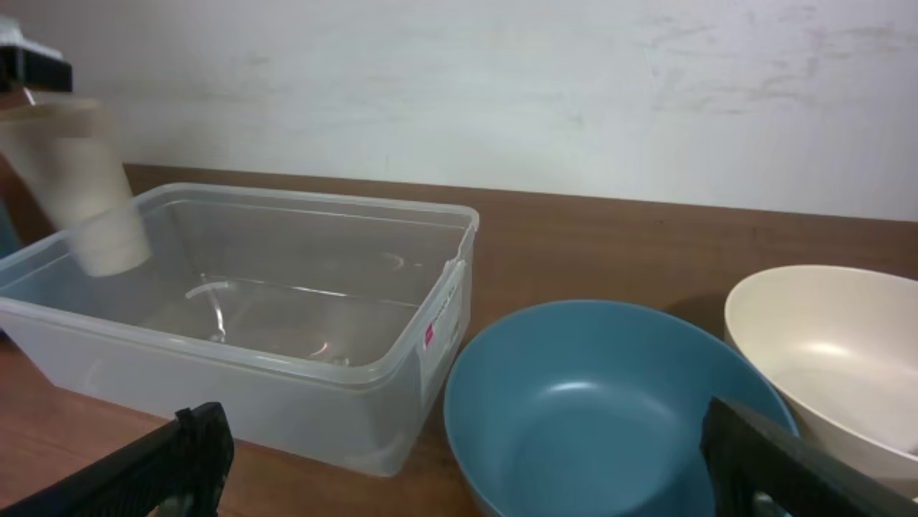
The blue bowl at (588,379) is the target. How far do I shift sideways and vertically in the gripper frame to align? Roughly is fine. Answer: Right by 3 in; down by 5 in
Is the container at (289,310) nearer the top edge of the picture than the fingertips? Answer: Yes
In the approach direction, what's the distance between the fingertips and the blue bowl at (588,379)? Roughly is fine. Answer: Around 7 in
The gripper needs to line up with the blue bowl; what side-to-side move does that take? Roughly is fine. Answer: Right by 3 in
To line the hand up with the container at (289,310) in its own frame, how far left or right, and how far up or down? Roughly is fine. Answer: Left by 6 in; down by 6 in
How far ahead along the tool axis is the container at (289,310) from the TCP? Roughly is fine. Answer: Around 11 in
